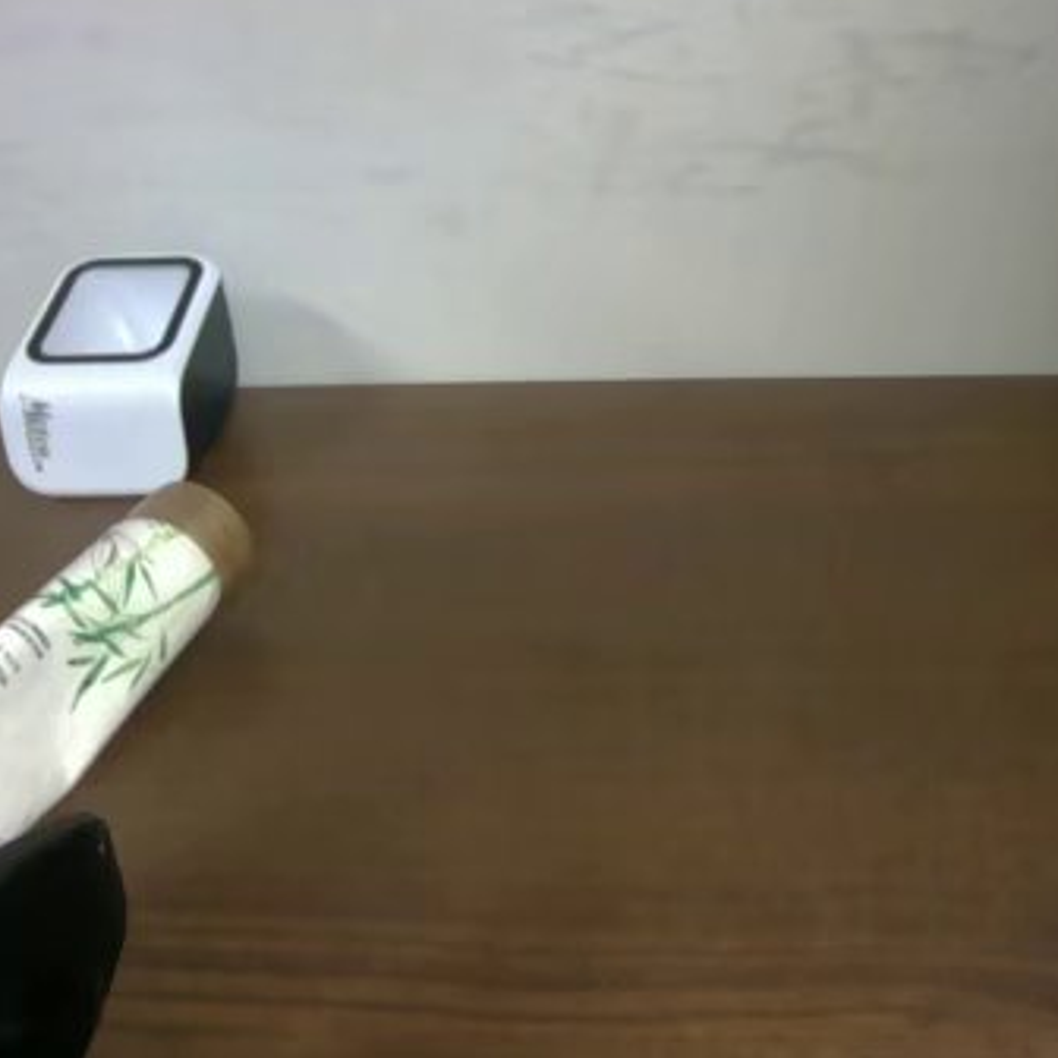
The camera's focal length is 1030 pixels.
(1) Moving sideways at a steady speed, the scanner would exit the picture slowest by heading which way, right or left?
Solution: right
(2) Which side edge of the frame is the scanner farthest from: right or left?
Solution: right
